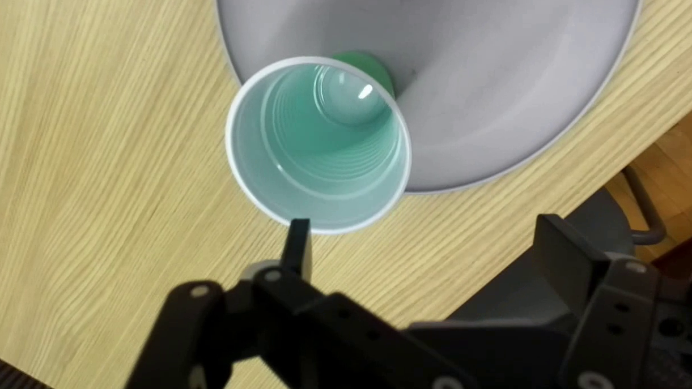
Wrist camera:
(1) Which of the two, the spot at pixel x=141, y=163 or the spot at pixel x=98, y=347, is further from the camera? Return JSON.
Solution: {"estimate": "spot at pixel x=98, y=347"}
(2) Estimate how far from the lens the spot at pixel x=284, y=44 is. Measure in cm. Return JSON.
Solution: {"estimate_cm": 29.1}
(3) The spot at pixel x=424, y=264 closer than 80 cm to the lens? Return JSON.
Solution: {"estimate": true}
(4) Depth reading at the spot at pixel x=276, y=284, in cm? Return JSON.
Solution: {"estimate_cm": 11.2}
